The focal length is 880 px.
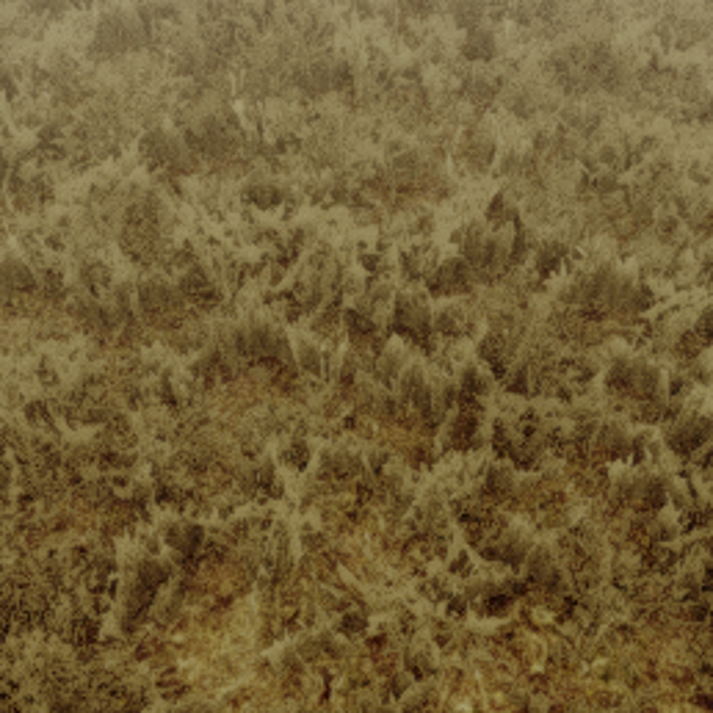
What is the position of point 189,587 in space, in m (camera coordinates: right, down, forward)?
(-0.58, 0.81, 3.80)

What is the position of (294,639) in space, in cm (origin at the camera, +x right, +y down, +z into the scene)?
(-18, 95, 351)

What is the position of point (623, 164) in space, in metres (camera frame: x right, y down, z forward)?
(1.56, -1.11, 4.92)

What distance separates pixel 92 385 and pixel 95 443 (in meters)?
0.60

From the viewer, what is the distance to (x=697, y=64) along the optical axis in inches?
226

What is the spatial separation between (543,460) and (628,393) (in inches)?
25.8

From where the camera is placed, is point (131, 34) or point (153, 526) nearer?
point (153, 526)

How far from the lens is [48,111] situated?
17.2 ft

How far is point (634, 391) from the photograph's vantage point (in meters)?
4.33

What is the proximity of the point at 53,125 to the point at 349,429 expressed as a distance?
2462 mm

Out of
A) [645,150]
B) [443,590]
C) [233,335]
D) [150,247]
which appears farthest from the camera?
[645,150]

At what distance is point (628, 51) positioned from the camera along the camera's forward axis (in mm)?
5262

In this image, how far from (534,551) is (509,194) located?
1945 millimetres

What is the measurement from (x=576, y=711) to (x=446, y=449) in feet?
3.59

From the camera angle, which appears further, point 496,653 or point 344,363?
point 344,363

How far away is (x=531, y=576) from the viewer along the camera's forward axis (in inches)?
149

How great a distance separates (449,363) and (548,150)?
1.58 m

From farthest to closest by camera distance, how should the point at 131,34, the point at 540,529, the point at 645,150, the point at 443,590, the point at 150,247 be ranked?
the point at 131,34 → the point at 645,150 → the point at 150,247 → the point at 540,529 → the point at 443,590

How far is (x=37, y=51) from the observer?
5.30 metres

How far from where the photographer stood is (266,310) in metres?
4.26

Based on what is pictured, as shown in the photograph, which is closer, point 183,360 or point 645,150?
point 183,360

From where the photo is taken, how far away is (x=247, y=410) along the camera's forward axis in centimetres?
406

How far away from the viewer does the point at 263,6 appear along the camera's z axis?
19.0 ft
